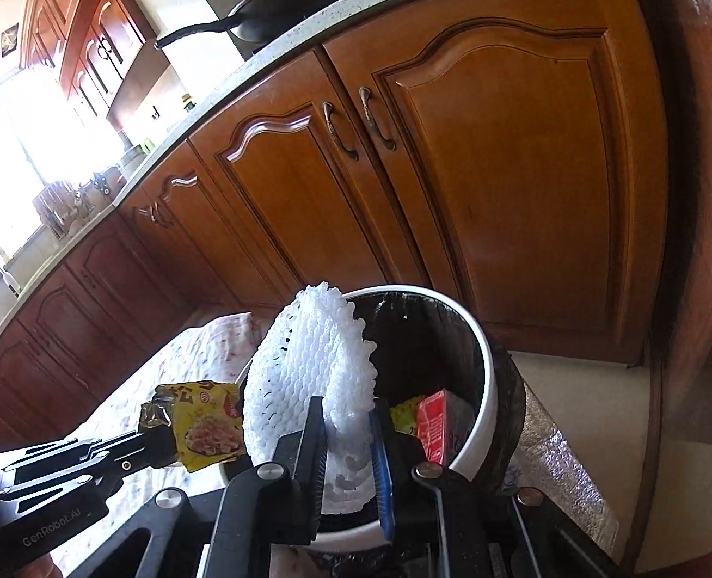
> Report the depth value at the spot at pixel (387, 466). (in centimetres) Answer in a sentence.
The depth at the spot at pixel (387, 466) is 7.8 cm.
> How much further from the camera does the spot at pixel (130, 229) appear to be than the spot at pixel (213, 215), in centimetres? Answer in a sentence.
Seen from the camera, the spot at pixel (130, 229) lies further off than the spot at pixel (213, 215) by about 41.6 cm.
> Need the farther of the spot at pixel (409, 44) and the spot at pixel (289, 176) from the camera. Answer in a sentence.
Checking the spot at pixel (409, 44) against the spot at pixel (289, 176), the farther from the camera turns out to be the spot at pixel (289, 176).
> Please tell me whether the spot at pixel (505, 314) or the spot at pixel (237, 254) is farther from the camera. Answer in a sentence.
Comparing how far the spot at pixel (505, 314) and the spot at pixel (237, 254) are from the camera, the farther is the spot at pixel (237, 254).
> Distance of the spot at pixel (409, 44) relative to the spot at pixel (213, 215), in centimetres? Answer in a sentence.
From the spot at pixel (213, 215) to the spot at pixel (409, 44) it is 74.0 cm.
> Quick check: how far is the spot at pixel (387, 466) from the spot at pixel (237, 254), in centimetres? Answer in a sentence.
The distance separating the spot at pixel (387, 466) and the spot at pixel (237, 254) is roughly 100.2 cm.
